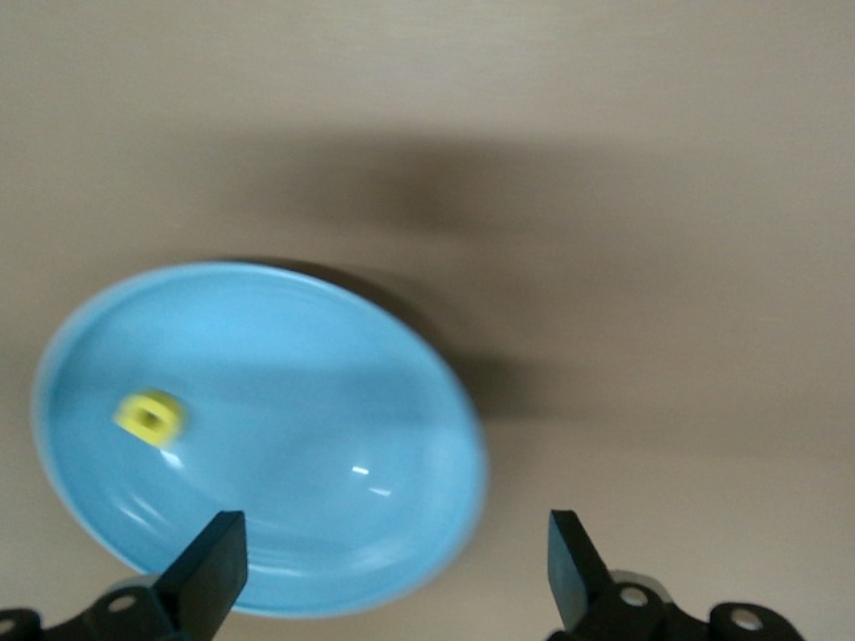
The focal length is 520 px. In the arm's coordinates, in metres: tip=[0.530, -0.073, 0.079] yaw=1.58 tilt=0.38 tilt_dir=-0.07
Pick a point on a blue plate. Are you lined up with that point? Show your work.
Blue plate: pixel (330, 428)
Where the gripper would land: (412, 387)
Offset right in the image ≈ -0.040 m
Offset up in the image ≈ -0.026 m
Image right, in the arm's axes = (cos(yaw), sin(yaw)) = (cos(1.58), sin(1.58)) = (-0.009, 1.000)
Image up, in the arm's axes = (-sin(yaw), cos(yaw)) = (-1.000, -0.009)
Move = offset right × image right + offset up × image up = -0.040 × (-0.009, 1.000) + (-0.026) × (-1.000, -0.009) = (0.026, -0.040) m
Target = tip + move = (0.530, -0.073) + (0.026, -0.040) = (0.556, -0.113) m
Length of the move = √(0.026² + (-0.040)²) = 0.048 m
Lined up (within 0.02 m)? 0.048 ≥ 0.02, so no
